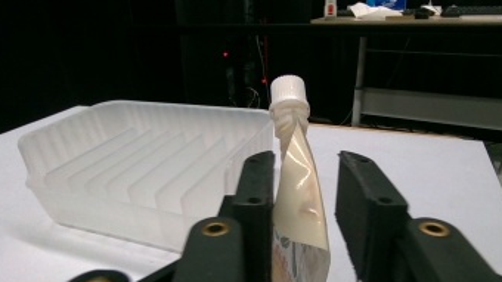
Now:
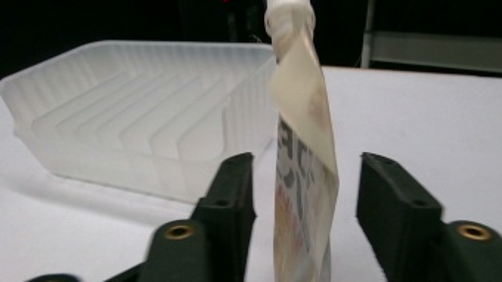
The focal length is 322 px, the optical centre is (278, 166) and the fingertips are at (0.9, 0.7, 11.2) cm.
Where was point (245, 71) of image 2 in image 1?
[245, 132]
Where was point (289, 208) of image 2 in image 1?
[285, 266]
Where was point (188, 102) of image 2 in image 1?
[191, 159]
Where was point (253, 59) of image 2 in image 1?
[252, 122]
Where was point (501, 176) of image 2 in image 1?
[479, 234]
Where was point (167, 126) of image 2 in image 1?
[172, 182]
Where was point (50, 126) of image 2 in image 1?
[62, 178]
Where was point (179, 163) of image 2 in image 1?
[181, 217]
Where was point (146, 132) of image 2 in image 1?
[153, 187]
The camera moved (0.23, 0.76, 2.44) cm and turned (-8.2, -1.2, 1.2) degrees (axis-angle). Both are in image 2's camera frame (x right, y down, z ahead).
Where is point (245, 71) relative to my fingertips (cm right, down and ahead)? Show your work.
In image 1: (245, 132)
Lens distortion: small
Without the rotation = (245, 132) rotated by (8.2, 1.2, -1.2) degrees = (250, 85)
Disparity in y = 85 - 71 = 14 px
Pixels from centre = 85 - 166 = -81 px
Depth = (focal length * move down - pixels from centre * move ahead) / disparity = (322 * 0.76 - (-81) * 2.44) / 14 = (244.72 - (-197.64)) / 14 = 442.36 / 14 = 31.6 cm
Right of the camera = (x - centre x) * depth / focal length = (245 - 278) * 31.6 / 322 = -3.2 cm
Down from the camera = (y - centre y) * depth / focal length = (71 - 166) * 31.6 / 322 = -9.3 cm
From the fingertips = (right, down, depth) - fingertips = (-3.2, -9.3, 31.6) - (0.9, 0.7, 11.2) = (-4.1, -10.0, 20.4) cm
Between the fingers? no
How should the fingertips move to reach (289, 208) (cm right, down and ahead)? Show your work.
In image 1: (285, 266)
Lens distortion: small
Without the rotation = (285, 266) rotated by (8.2, 1.2, -1.2) degrees = (293, 217)
Disparity in y = 217 - 208 = 9 px, too small to triangulate
Estimated depth: about 9.8 cm
Right of the camera = (x - centre x) * depth / focal length = (289 - 278) * 9.8 / 322 = 0.3 cm
Down from the camera = (y - centre y) * depth / focal length = (208 - 166) * 9.8 / 322 = 1.3 cm
From the fingertips = (right, down, depth) - fingertips = (0.3, 1.3, 9.8) - (0.9, 0.7, 11.2) = (-0.6, 0.6, -1.4) cm
Between the fingers? yes
